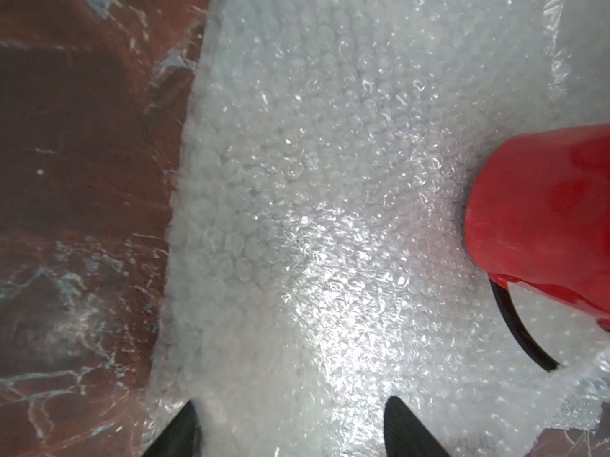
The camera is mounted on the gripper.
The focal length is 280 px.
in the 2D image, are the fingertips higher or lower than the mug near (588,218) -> lower
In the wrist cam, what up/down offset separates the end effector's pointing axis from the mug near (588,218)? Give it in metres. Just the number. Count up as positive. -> 0.047
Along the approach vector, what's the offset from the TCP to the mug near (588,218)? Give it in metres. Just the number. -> 0.044
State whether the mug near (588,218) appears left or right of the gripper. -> right
